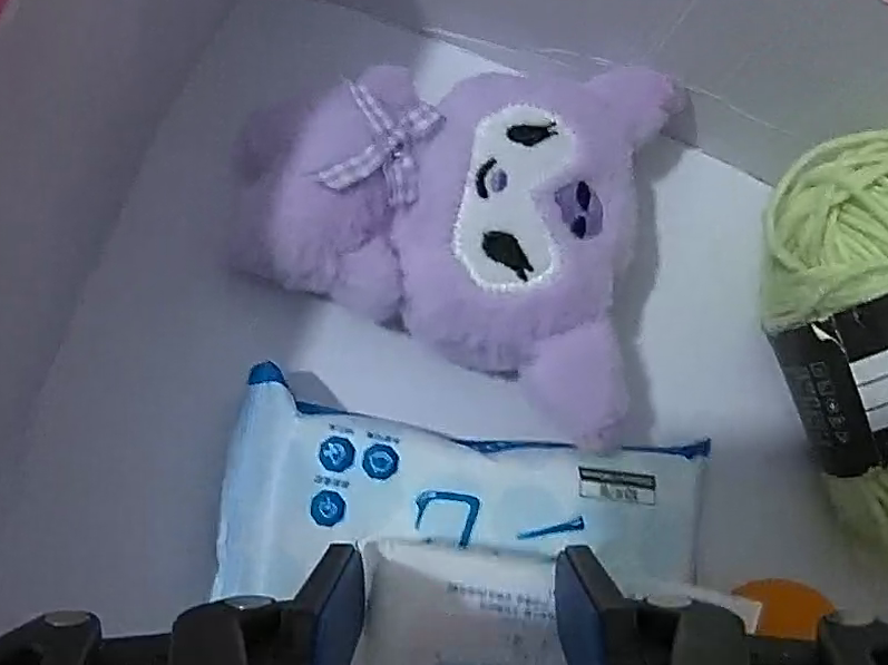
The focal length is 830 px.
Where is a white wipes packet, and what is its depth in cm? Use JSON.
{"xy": [318, 476], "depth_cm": 18.1}
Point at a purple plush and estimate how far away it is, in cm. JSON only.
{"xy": [515, 235], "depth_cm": 18.9}
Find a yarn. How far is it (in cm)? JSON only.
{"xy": [868, 209], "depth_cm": 18.2}
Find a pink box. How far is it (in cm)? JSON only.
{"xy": [20, 341], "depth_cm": 17.1}
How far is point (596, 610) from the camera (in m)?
0.11
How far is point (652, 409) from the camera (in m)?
0.23
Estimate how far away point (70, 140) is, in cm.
15.9
